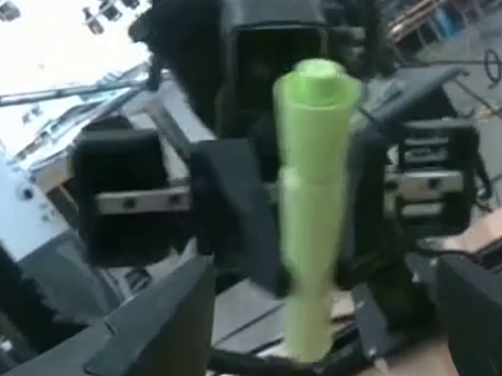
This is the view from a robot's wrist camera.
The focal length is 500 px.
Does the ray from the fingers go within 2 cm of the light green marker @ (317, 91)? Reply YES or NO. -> NO
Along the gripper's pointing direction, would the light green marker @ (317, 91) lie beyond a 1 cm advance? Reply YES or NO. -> YES
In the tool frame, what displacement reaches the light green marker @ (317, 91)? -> 0.1 cm to the left; 3.5 cm up; 2.6 cm forward
